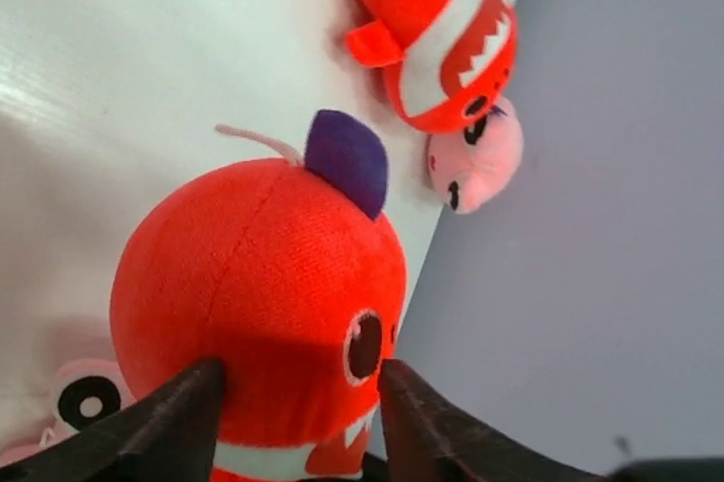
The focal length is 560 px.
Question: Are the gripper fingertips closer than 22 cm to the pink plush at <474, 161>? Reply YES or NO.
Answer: NO.

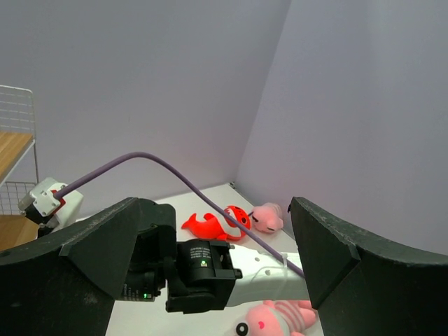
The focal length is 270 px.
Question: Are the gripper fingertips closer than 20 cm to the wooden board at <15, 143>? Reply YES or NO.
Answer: NO.

